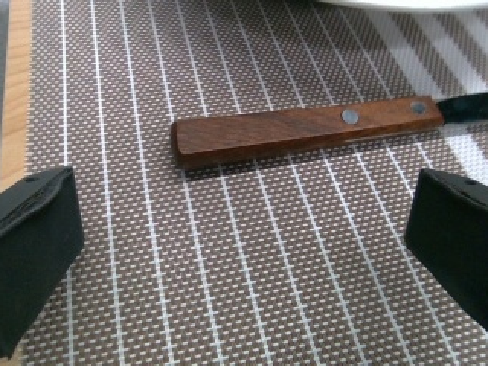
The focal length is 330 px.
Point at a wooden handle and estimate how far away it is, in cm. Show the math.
Pixel: (217, 141)
Opposite edges: (304, 108), (309, 150)
Span in pixels = sqrt((309 - 304)**2 + (150 - 108)**2) = 42 px
Real span ~ 1.5 cm
Distance from the camera = focal length * real span / span in pixels = 330 * 1.5 / 42 = 11.8 cm
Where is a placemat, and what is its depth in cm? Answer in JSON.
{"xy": [246, 266], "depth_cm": 10.0}
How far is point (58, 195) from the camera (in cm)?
7.6
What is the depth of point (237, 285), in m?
0.097
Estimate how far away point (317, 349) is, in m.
0.091
